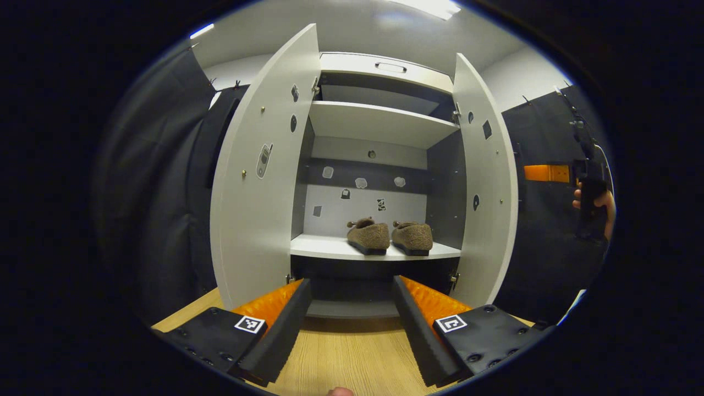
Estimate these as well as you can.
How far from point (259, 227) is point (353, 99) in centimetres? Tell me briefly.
Roughly 68.1cm in a straight line.

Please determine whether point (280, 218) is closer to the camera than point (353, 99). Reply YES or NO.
YES

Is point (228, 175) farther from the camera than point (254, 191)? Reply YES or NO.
NO

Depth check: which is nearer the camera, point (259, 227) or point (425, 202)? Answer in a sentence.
Point (259, 227) is in front.

